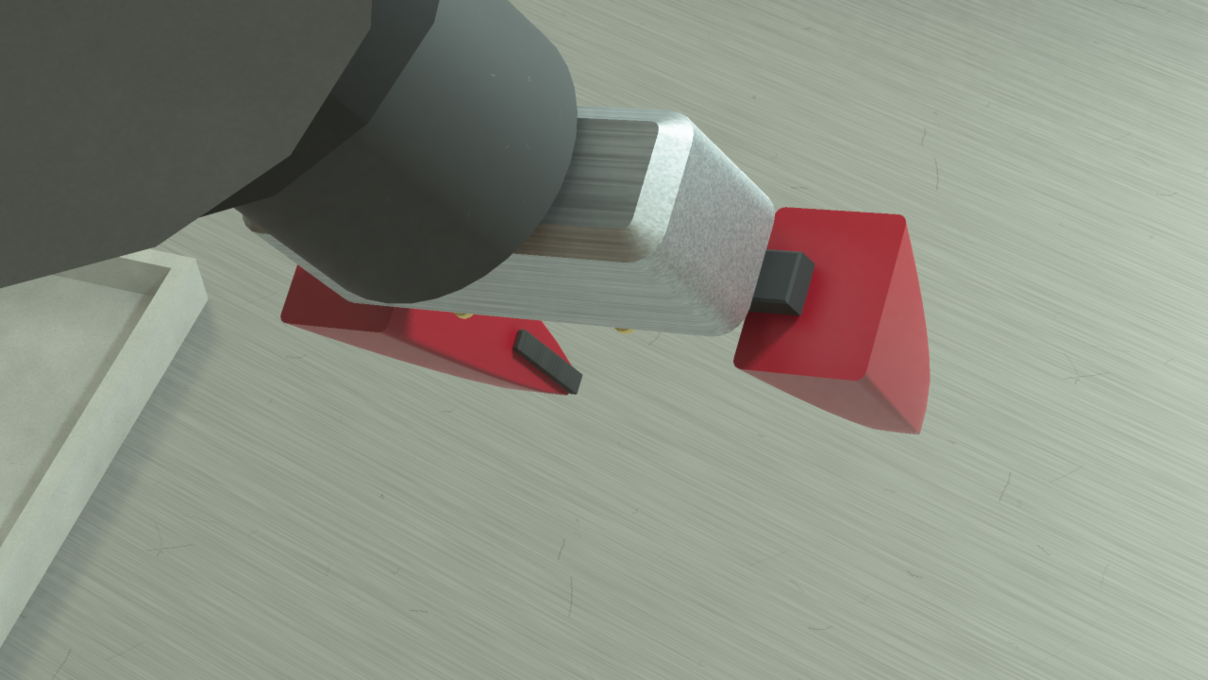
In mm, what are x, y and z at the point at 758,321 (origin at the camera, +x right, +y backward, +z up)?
(26, -490, 3)

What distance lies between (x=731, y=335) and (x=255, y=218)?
1.750 ft

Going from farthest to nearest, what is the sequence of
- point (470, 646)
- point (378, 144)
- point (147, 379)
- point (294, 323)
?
point (147, 379) → point (470, 646) → point (294, 323) → point (378, 144)

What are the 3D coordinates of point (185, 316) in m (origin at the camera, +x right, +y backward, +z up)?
(-0.143, -0.995, 0.008)

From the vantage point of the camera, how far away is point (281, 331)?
99.5 centimetres

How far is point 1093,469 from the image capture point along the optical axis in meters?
0.917

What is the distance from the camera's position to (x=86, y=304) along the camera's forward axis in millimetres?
1009

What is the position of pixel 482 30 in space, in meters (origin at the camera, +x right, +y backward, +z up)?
(-0.018, -0.441, 0.047)

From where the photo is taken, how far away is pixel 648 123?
0.460 metres

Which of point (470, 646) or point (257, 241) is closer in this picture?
point (470, 646)

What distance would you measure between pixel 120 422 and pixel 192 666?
0.101 m

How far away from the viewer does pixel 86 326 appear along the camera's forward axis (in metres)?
1.002

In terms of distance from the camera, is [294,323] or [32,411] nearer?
[294,323]

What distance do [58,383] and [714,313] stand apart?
1.810 feet

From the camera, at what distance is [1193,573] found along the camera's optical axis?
34.90 inches

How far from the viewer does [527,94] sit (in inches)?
17.73

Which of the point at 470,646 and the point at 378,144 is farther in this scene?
the point at 470,646

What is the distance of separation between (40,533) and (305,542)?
0.084 metres

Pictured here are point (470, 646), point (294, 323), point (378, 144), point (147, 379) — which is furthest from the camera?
point (147, 379)

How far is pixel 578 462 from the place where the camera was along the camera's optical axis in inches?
37.09

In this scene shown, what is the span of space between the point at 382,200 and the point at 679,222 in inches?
1.96

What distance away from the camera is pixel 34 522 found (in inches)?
36.35

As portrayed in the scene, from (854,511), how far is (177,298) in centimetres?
24.4
